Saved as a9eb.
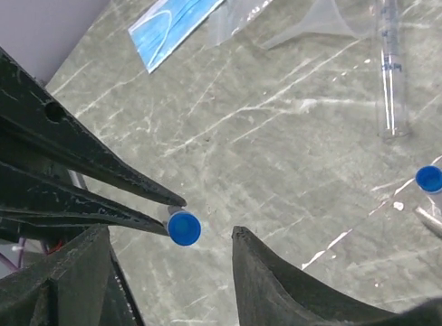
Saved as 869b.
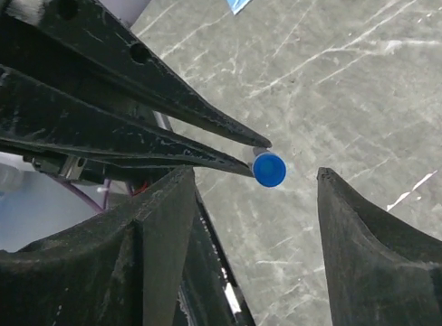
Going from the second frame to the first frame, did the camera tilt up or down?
Up.
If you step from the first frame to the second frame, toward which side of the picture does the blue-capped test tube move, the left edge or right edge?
Right edge.
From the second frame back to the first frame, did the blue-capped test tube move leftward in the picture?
Yes.
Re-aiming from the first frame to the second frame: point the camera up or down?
Down.
